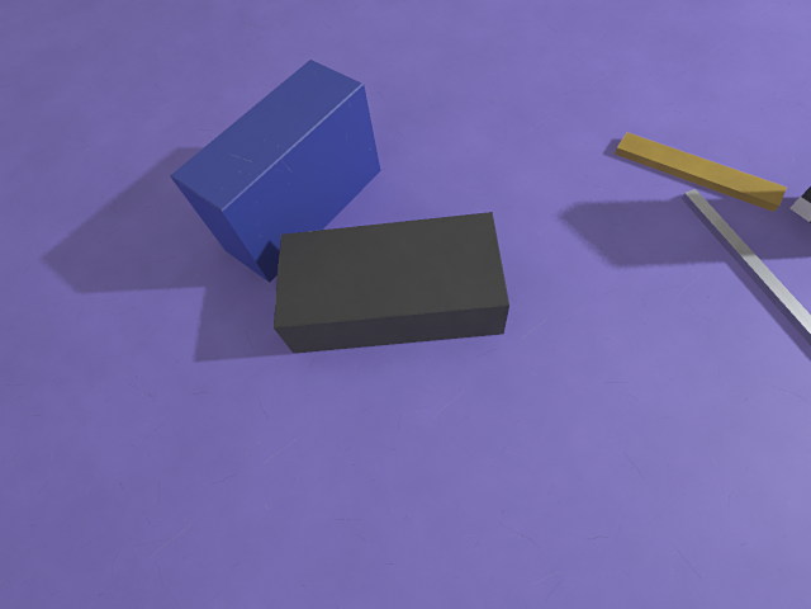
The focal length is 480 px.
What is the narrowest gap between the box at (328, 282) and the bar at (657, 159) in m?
approx. 0.126 metres
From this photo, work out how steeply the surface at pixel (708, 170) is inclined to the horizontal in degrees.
approx. 0°
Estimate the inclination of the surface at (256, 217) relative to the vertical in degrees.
approx. 0°
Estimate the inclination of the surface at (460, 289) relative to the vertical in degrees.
approx. 90°
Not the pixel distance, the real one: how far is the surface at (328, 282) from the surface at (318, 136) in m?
approx. 0.091 metres
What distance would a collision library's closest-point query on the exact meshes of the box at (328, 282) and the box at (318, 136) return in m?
approx. 0.007 metres
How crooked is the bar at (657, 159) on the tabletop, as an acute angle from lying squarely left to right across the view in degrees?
approx. 34°
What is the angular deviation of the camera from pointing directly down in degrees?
approx. 29°
